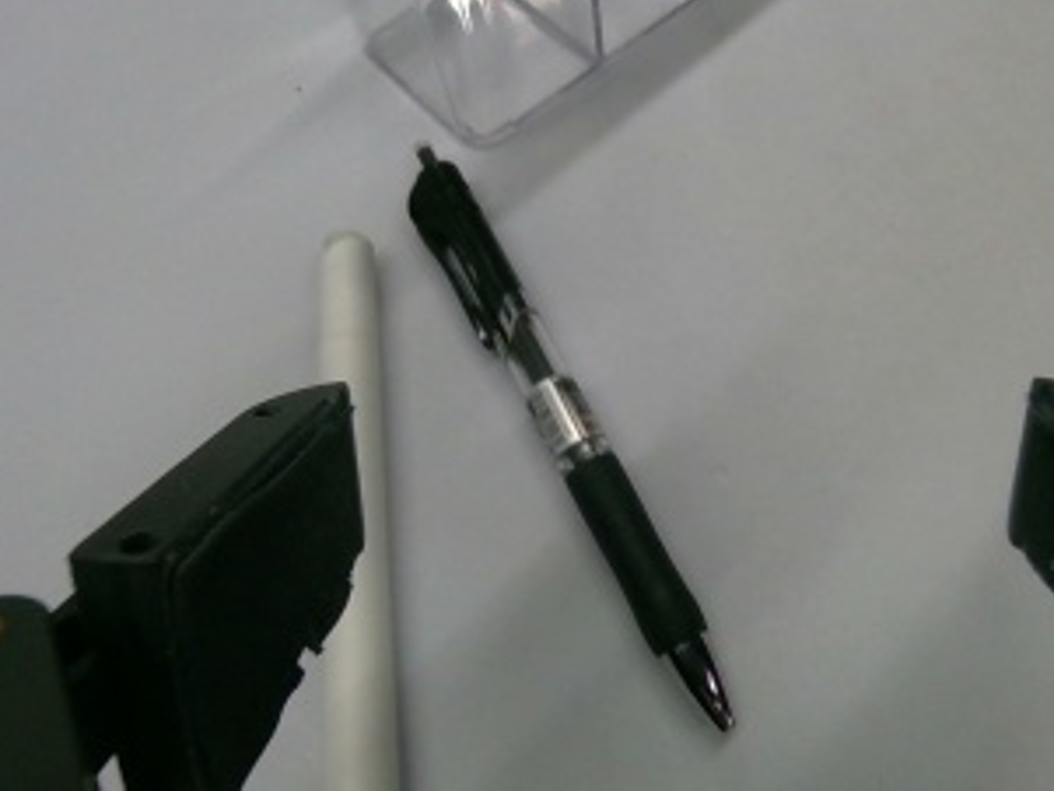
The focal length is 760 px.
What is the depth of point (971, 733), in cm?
13.2
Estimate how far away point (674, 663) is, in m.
0.137
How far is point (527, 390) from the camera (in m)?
0.162
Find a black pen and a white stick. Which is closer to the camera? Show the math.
Black pen: at (449, 218), depth ≈ 17.7 cm
White stick: at (362, 645), depth ≈ 14.3 cm
Comparison: 14.3 < 17.7
Closer: white stick
